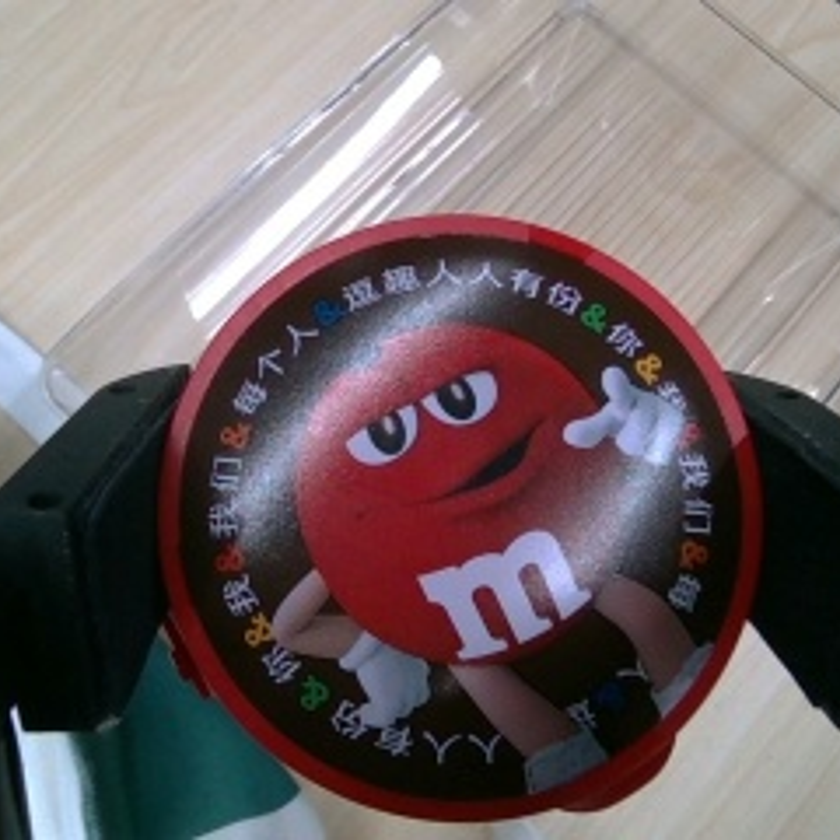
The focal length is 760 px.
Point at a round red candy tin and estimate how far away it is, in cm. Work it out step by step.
Pixel: (460, 516)
Opposite edges: (162, 518), (757, 518)
Size in pixels = 757 - 162 = 595 px
Physical size ≈ 6.7 cm
Depth = focal length × physical size / size in pixels = 760 × 6.7 / 595 = 8.6 cm
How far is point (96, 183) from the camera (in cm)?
28.7
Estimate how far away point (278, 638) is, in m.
0.083
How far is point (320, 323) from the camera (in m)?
0.086
